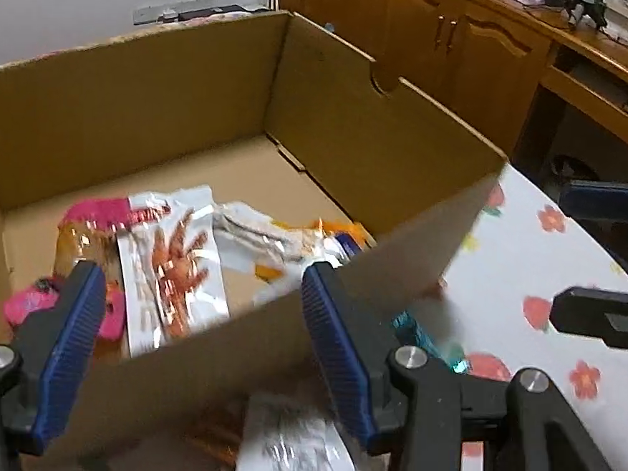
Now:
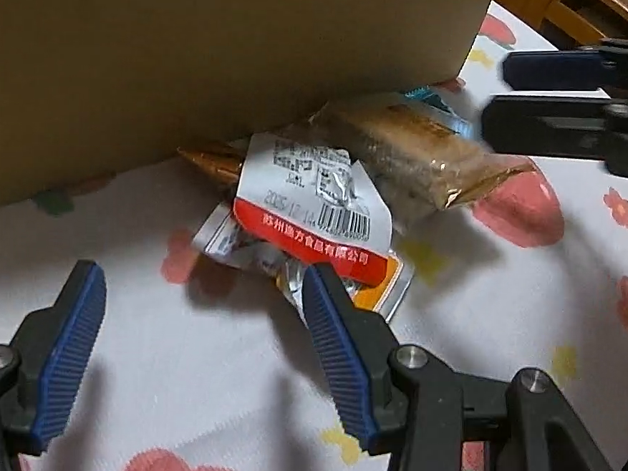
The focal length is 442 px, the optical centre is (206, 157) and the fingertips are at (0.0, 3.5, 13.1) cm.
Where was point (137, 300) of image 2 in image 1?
out of view
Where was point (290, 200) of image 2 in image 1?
out of view
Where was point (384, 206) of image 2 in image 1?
[349, 462]
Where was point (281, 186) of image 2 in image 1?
out of view
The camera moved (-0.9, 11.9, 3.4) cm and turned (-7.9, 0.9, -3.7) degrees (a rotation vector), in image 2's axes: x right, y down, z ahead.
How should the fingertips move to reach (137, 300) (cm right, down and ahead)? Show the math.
In image 1: out of view, so can't triangulate
Depth ≈ 15.4 cm
Right of the camera ≈ -2.5 cm
Down from the camera ≈ 5.3 cm
From the fingertips = (right, down, depth) − fingertips = (-2.5, 5.3, 15.4) − (0.0, 3.5, 13.1) = (-2.5, 1.8, 2.3) cm
Would the fingertips close on that exact spot? no
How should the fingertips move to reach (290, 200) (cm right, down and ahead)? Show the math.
In image 1: out of view, so can't triangulate
Depth ≈ 15.3 cm
Right of the camera = (x − centre x) × depth / focal length = (290 − 206) × 15.3 / 442 = 2.9 cm
Down from the camera = (y − centre y) × depth / focal length = (200 − 157) × 15.3 / 442 = 1.5 cm
From the fingertips = (right, down, depth) − fingertips = (2.9, 1.5, 15.3) − (0.0, 3.5, 13.1) = (2.9, -2.0, 2.2) cm
Would the fingertips close on that exact spot? no
